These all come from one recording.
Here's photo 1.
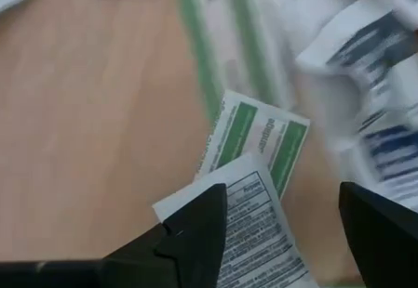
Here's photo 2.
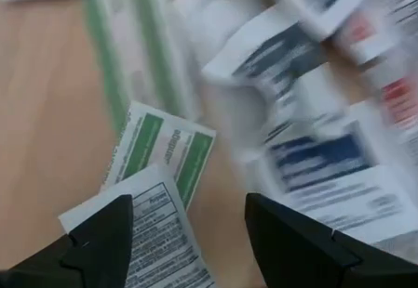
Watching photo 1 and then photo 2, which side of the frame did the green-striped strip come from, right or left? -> right
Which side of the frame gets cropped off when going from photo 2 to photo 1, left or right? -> right
